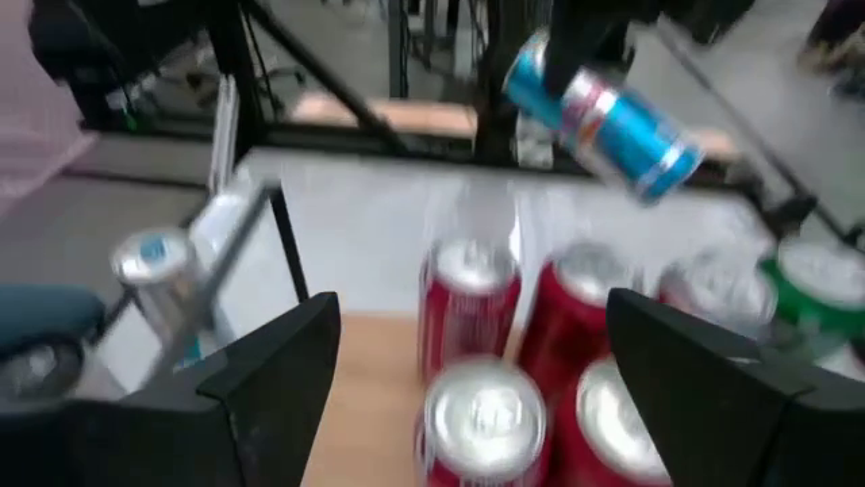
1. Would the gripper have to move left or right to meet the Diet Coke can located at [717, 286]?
Right
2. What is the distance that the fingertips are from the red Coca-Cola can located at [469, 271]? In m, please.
Approximately 0.15 metres
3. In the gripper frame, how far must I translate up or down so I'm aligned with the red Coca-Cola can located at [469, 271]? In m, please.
Down 0.05 metres
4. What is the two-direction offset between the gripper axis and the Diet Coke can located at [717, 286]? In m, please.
Right 0.16 metres and down 0.06 metres
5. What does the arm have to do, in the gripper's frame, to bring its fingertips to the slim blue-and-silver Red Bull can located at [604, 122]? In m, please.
Right 0.10 metres, up 0.03 metres and forward 0.20 metres
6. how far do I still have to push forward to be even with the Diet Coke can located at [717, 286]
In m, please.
Approximately 0.14 metres
